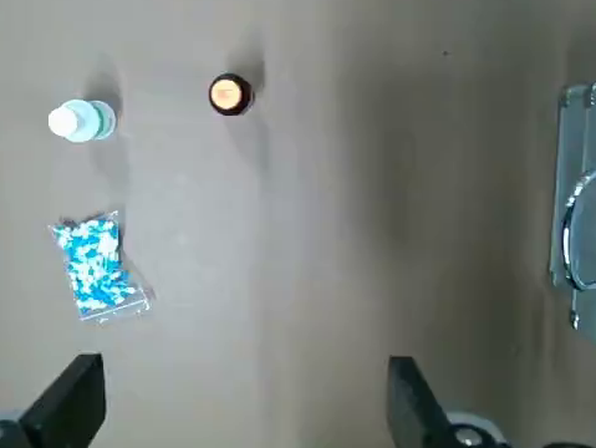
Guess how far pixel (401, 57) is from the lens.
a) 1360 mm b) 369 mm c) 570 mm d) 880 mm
c
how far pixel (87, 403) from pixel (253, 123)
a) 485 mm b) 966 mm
a
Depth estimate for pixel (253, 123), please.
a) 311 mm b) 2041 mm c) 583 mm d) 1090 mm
c
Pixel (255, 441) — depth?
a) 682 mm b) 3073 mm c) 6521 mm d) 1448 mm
a
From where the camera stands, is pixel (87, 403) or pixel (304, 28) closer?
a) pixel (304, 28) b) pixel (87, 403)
b
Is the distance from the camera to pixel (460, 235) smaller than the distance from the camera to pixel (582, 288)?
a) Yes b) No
b
